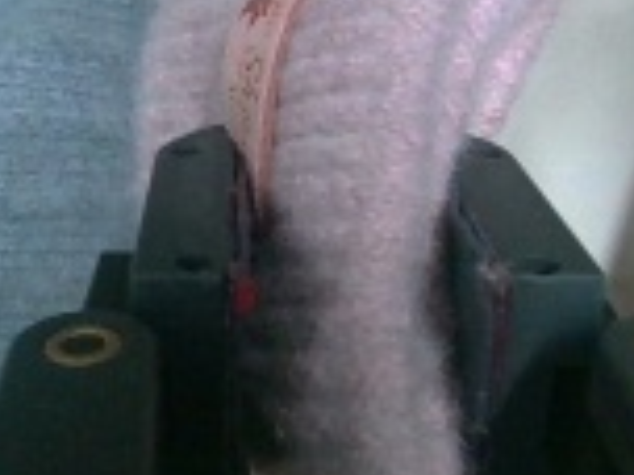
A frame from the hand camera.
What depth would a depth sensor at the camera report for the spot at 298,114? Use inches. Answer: 3.7 in.
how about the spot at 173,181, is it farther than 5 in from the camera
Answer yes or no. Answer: No.
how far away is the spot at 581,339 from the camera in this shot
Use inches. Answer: 3.0 in.
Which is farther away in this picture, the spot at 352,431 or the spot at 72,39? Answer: The spot at 72,39.
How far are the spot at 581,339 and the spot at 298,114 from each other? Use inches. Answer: 1.4 in.
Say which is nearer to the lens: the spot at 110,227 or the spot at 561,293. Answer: The spot at 561,293.
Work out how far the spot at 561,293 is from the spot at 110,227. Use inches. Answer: 3.2 in.
